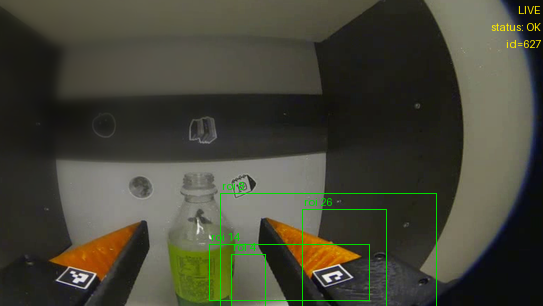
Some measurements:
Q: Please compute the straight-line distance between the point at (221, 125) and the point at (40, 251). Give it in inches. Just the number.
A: 14.5
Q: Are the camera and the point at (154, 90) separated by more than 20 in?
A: nope
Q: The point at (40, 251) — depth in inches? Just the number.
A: 6.5
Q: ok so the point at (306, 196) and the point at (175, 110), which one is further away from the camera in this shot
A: point at (306, 196)
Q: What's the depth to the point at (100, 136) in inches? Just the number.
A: 10.3
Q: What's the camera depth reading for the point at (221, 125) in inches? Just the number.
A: 13.1
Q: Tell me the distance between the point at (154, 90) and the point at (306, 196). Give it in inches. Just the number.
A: 12.8
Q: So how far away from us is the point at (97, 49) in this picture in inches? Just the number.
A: 9.6
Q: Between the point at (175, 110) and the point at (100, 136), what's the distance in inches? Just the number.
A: 4.9
